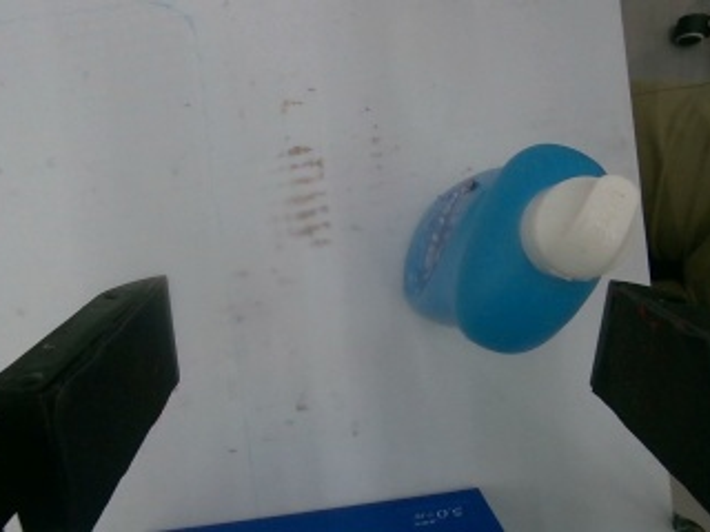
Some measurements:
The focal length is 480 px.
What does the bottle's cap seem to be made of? White plastic
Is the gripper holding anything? No, its jaws are open and not holding anything.
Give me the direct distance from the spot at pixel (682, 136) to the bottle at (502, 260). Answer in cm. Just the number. 45.3
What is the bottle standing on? A white tabletop
